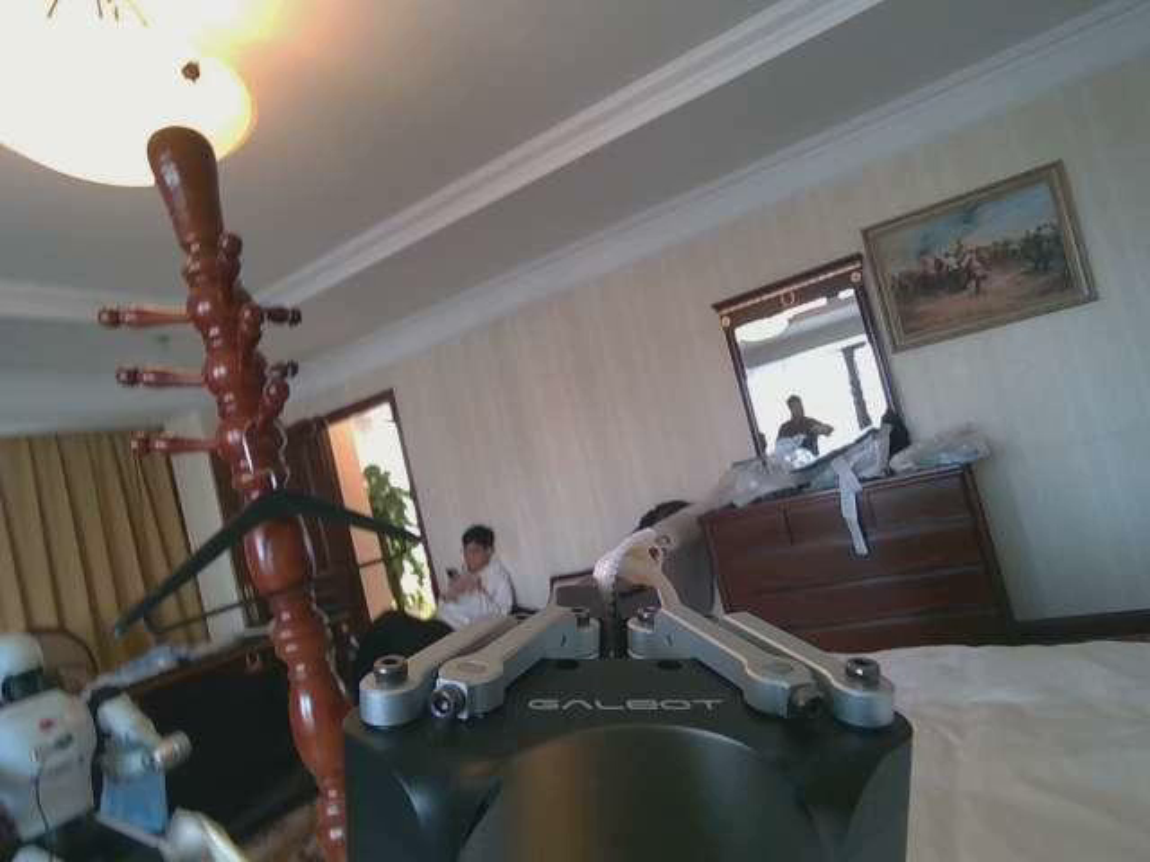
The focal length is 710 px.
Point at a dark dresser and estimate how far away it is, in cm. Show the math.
Position in the image: (787, 566)
Opposite edges: (723, 599), (992, 552)
Apparent span = sqrt((992 - 723)^2 + (599 - 552)^2) = 273 px
Actual span: about 112.9 cm
Depth = focal length * actual span / apparent span = 710 * 112.9 / 273 = 293.6 cm
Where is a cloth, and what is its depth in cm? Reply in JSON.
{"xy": [493, 597], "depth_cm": 441.1}
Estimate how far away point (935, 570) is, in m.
2.854
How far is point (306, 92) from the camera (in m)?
2.309
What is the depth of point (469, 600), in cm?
438.7
